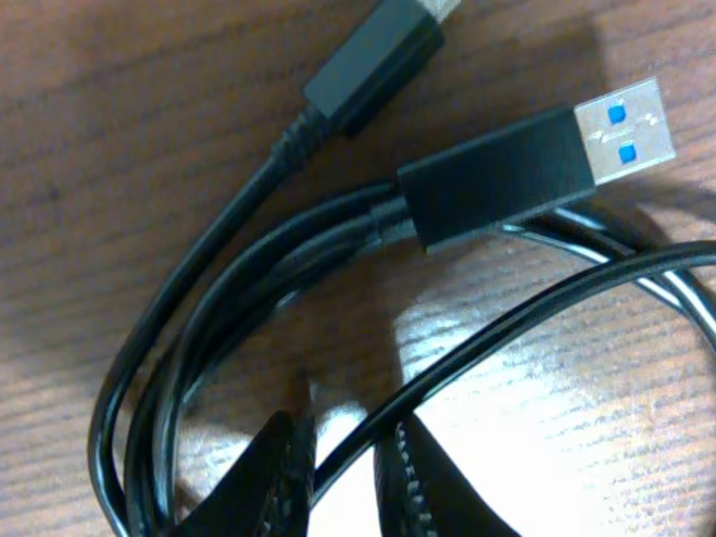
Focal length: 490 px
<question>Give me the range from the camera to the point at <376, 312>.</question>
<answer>92 mm</answer>
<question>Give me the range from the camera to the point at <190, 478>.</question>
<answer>101 mm</answer>
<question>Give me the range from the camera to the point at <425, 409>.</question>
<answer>99 mm</answer>
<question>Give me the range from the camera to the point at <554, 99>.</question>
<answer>83 mm</answer>
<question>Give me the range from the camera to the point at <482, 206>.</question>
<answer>76 mm</answer>
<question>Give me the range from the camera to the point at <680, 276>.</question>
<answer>87 mm</answer>
